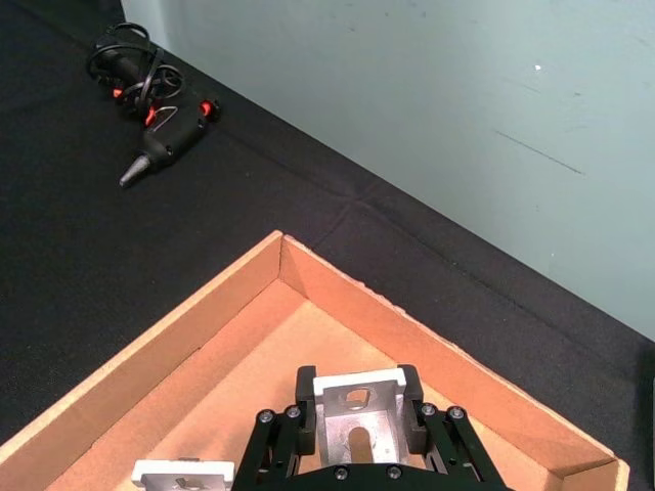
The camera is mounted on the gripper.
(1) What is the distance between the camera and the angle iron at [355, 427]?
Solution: Roughly 6.0in.
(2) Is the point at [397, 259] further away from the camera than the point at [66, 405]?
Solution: Yes
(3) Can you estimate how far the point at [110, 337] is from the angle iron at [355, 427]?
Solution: Around 5.6in, point to point.
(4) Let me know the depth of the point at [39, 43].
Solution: It's 15.4in away.
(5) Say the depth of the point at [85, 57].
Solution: Roughly 15.2in.
